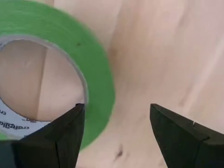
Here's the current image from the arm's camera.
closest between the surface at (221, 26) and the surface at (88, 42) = the surface at (88, 42)
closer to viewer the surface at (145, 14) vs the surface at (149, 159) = the surface at (145, 14)
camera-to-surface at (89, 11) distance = 10.7 centimetres
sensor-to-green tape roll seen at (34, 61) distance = 11.6 centimetres
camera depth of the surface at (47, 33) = 8.8 centimetres
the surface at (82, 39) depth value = 9.2 centimetres
